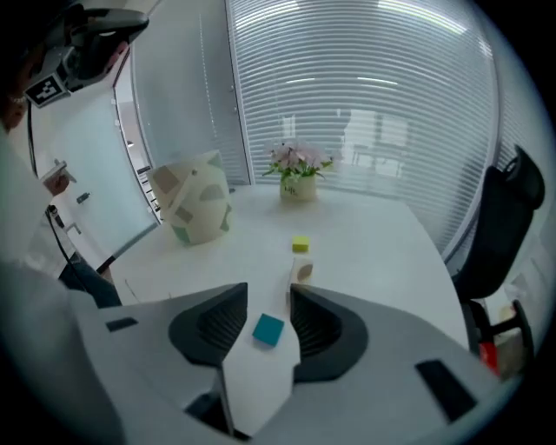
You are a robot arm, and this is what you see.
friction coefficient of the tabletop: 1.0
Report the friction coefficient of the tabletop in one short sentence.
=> The friction coefficient of the tabletop is 1.0.
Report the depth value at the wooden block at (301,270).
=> 184 millimetres.
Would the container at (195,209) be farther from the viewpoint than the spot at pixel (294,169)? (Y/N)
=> N.
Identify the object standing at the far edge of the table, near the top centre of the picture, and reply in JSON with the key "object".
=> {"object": "pot of flowers"}
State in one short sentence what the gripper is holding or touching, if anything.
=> A small blue block is between the gripper's jaws, but it doesn't look clearly gripped.
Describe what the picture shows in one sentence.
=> A gripper reaches over a white table with small blocks, a patterned container and a pot of flowers, with window blinds behind and a black chair on the right.
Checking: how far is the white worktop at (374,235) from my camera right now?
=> 251 millimetres.
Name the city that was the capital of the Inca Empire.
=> Cusco
